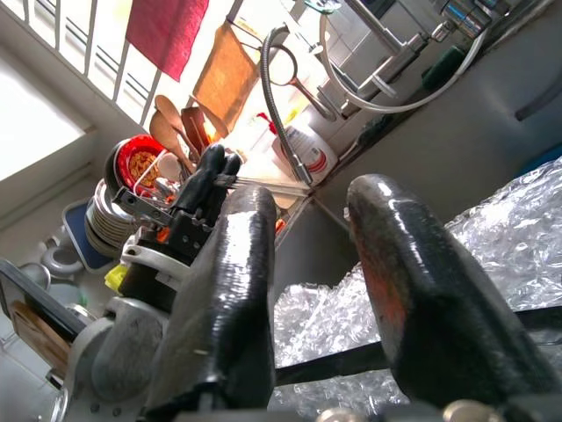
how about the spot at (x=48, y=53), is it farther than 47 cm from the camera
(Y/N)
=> Y.
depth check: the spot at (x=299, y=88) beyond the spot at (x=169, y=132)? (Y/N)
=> N.
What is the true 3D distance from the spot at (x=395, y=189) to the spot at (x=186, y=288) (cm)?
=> Approximately 5.2 cm.
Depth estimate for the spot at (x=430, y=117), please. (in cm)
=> Approximately 52.1 cm.
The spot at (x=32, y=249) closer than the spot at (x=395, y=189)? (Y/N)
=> N.
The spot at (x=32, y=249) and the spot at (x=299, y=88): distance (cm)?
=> Approximately 96.5 cm.
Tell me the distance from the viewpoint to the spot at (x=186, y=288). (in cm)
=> Approximately 6.3 cm.
